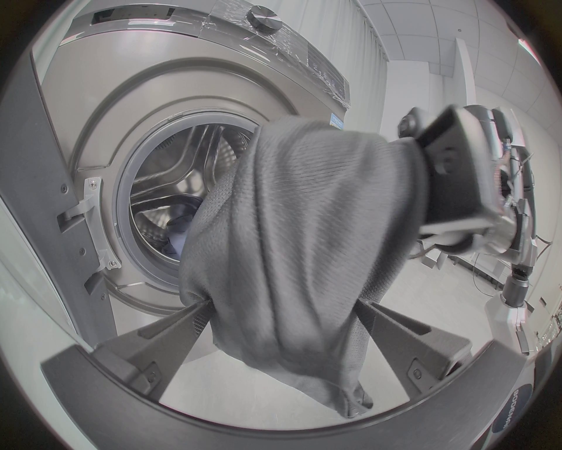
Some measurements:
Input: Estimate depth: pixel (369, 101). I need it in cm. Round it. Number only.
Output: 141
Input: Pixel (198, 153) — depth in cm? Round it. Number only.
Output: 41
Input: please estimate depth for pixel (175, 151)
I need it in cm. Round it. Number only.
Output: 36
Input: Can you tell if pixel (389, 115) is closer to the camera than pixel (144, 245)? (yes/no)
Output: no
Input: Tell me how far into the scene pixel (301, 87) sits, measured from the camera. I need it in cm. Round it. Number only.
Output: 22
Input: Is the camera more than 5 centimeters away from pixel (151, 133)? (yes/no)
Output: yes
